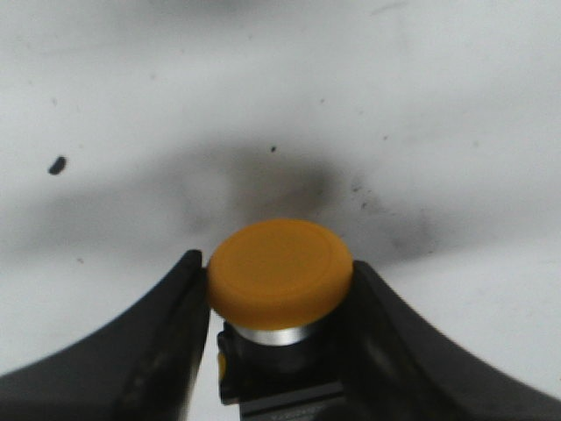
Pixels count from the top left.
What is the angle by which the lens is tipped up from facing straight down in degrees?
28 degrees
